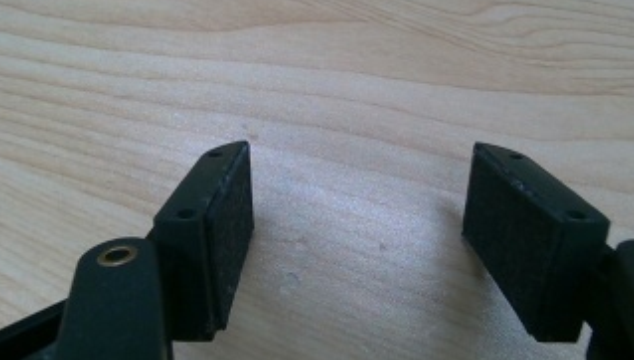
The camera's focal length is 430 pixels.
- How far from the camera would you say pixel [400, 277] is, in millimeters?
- 102 mm.
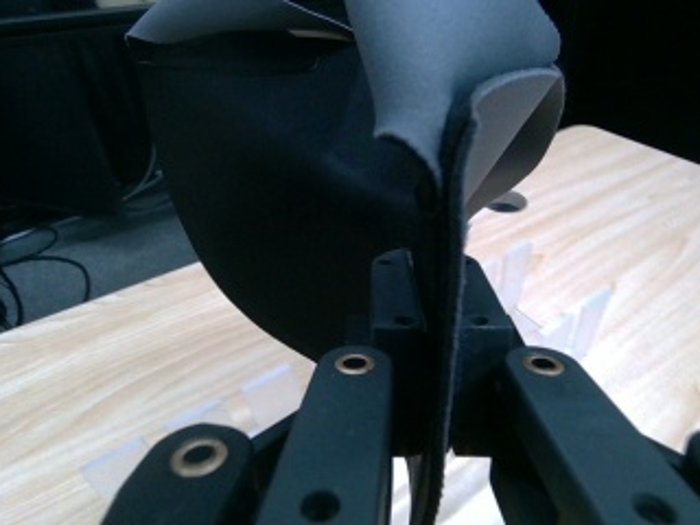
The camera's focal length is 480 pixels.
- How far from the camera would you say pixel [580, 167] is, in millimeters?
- 550 mm.
